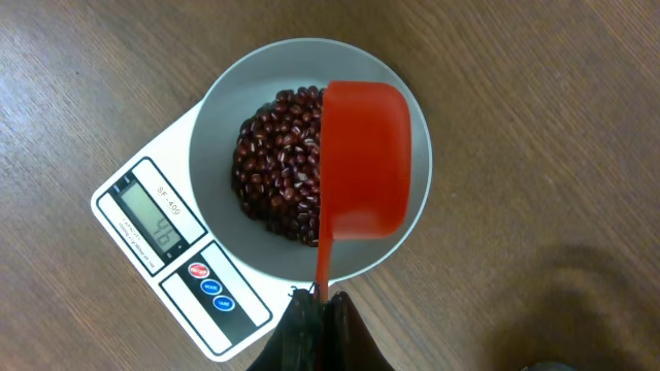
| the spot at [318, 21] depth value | 24.8 centimeters |
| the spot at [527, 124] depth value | 24.7 centimeters |
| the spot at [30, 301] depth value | 25.4 centimeters |
